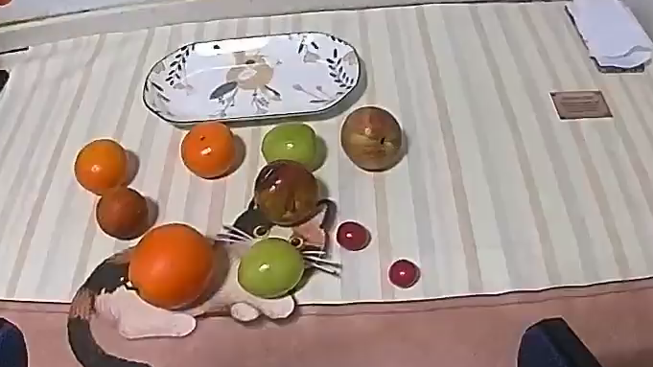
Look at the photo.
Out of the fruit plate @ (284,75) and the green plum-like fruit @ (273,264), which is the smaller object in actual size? green plum-like fruit
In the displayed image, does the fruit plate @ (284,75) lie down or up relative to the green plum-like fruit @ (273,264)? up
